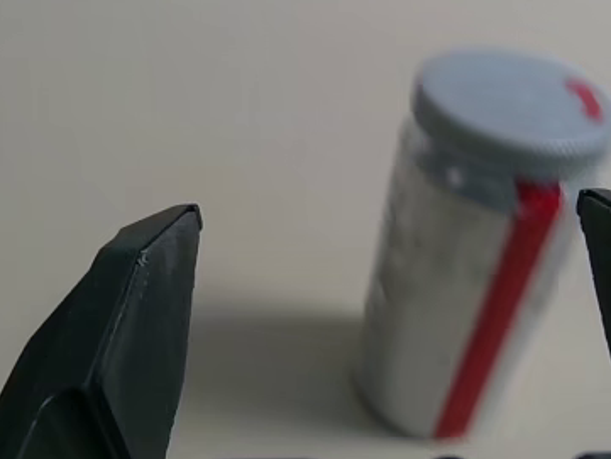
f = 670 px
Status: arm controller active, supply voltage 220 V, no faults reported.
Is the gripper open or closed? The gripper is open.
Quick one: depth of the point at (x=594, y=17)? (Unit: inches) around 20.3 in
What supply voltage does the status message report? 220 V
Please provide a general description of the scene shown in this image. A cylindrical container with a grey lid and a red vertical stripe stands on a plain, light-coloured surface. Dark gripper fingers are visible at the left and right edges of the image. The container appears somewhat blurred, and a soft shadow falls to its left.
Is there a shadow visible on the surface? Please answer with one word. Yes
